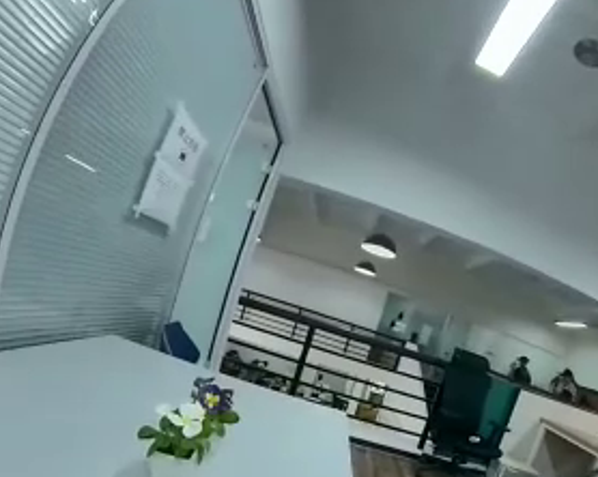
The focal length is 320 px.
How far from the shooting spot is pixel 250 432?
2.366ft

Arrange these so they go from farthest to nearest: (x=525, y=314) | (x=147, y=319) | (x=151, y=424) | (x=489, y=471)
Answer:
(x=525, y=314)
(x=489, y=471)
(x=147, y=319)
(x=151, y=424)

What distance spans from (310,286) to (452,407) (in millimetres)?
2993

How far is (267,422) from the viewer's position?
0.819m

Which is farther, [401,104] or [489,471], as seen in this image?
[401,104]

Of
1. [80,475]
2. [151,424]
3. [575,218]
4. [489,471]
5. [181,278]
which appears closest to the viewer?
[80,475]

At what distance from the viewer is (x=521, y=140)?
9.607 feet

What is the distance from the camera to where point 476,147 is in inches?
116.75

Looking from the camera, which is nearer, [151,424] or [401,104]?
[151,424]

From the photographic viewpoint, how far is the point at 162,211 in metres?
1.478

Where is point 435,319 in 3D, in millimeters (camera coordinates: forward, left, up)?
(4452, -2025, -1134)

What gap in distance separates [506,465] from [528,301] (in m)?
3.073

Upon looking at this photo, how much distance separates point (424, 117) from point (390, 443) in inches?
124.51

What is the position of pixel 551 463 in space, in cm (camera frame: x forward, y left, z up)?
(200.8, -245.2, -206.1)

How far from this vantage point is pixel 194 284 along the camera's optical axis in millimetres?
2029

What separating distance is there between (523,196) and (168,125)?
3045 millimetres

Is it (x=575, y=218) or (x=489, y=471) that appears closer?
(x=489, y=471)

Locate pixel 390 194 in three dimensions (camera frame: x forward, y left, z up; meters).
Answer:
(2.938, -0.802, 0.420)

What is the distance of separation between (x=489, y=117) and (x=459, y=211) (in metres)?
1.097

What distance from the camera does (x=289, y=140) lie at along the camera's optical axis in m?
2.955

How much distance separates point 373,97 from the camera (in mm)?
3179

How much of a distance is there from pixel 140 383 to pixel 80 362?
0.668 ft

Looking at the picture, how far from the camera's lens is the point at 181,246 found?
173.5cm
